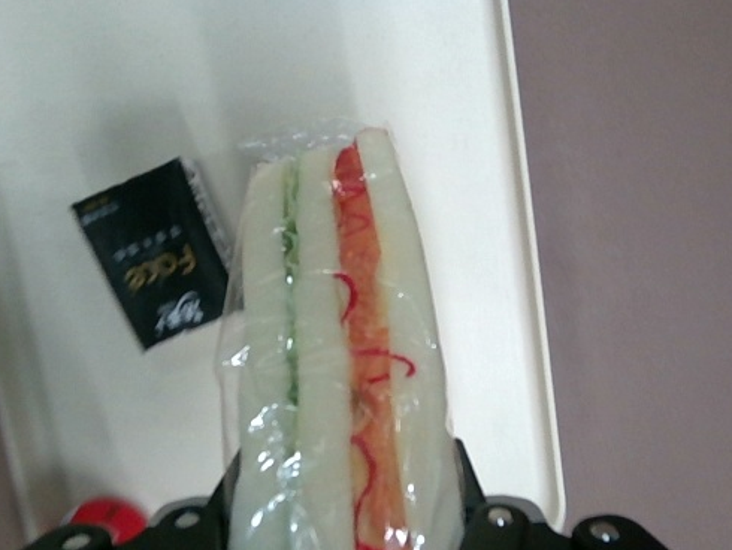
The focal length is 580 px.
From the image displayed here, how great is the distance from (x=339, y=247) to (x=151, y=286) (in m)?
0.136

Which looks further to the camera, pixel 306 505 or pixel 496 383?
pixel 496 383

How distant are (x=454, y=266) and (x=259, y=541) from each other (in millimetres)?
184

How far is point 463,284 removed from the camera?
0.276m

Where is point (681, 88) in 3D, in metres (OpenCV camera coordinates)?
(0.148, -0.087, 0.260)

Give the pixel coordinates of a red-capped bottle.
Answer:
(106, 514)

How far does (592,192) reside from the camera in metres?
0.269

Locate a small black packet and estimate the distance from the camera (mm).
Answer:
(157,271), 259 mm

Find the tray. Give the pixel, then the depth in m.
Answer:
(136, 70), 0.273 m

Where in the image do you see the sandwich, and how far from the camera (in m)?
(336, 383), 0.132 m

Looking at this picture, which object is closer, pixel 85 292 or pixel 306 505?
pixel 306 505

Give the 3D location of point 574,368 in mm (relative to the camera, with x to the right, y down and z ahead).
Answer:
(104, 46, 281)

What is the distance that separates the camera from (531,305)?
10.85 inches

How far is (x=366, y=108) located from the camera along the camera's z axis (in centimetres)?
26.9

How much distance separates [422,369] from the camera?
0.438 ft

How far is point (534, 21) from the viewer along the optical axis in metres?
0.259

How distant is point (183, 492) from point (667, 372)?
0.827ft

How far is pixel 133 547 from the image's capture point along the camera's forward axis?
0.339 feet

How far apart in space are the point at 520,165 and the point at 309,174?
5.13 inches

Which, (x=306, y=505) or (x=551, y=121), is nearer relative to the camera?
(x=306, y=505)

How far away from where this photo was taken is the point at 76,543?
104 mm
